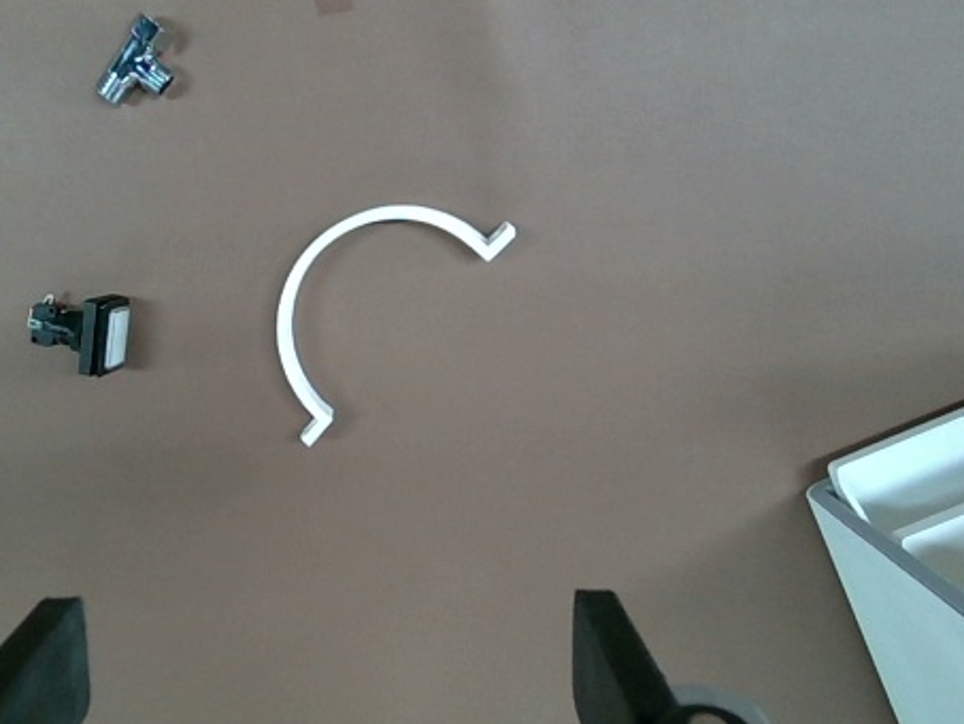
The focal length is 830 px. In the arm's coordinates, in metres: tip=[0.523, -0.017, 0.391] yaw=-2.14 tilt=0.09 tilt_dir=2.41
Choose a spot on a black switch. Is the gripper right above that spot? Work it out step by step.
Black switch: pixel (92, 333)
Spot straight below the gripper: (378, 287)
Offset right in the picture ≈ -0.184 m
Offset up in the picture ≈ -0.020 m
Picture right, in the arm's axes = (cos(yaw), sin(yaw)) = (cos(-2.14), sin(-2.14)) = (-0.539, -0.842)
Picture up, in the arm's axes = (-sin(yaw), cos(yaw)) = (0.842, -0.539)
Move = offset right × picture right + offset up × picture up = -0.184 × (-0.539, -0.842) + (-0.020) × (0.842, -0.539) = (0.082, 0.166) m
Target = tip + move = (0.523, -0.017) + (0.082, 0.166) = (0.605, 0.149) m
Length of the move = √(0.082² + 0.166²) = 0.185 m
Lined up (within 0.02 m)? 0.185 ≥ 0.02, so no
